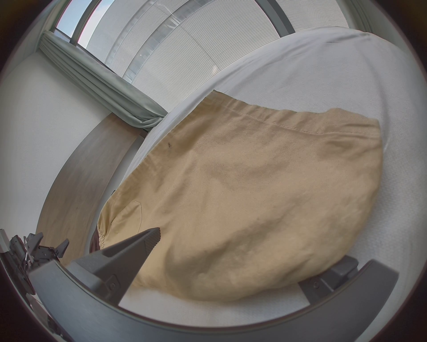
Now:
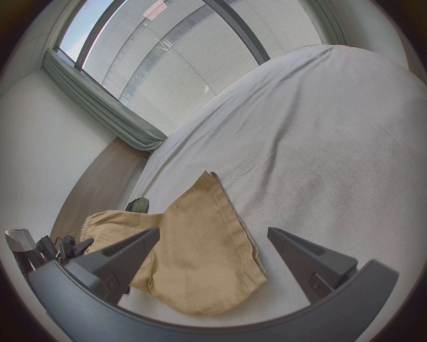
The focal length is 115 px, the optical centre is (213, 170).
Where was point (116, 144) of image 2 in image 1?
[110, 121]
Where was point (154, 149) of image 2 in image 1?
[153, 126]
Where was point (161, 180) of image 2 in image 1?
hidden
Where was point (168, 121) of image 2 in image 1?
[170, 94]
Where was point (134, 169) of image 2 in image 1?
[129, 149]
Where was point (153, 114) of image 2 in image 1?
[152, 86]
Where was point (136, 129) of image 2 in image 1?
[133, 103]
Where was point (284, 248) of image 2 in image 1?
on the gripper
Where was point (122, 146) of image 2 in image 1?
[116, 122]
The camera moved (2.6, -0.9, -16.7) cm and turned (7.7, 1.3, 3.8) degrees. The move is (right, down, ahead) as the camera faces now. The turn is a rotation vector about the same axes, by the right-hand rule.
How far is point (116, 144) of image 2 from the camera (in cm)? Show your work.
Match in image 1: (110, 121)
Lens distortion: too large to triangulate
Depth ≈ 102.9 cm
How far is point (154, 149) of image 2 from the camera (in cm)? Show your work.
Match in image 1: (153, 126)
Lens distortion: too large to triangulate
Depth ≈ 123.5 cm
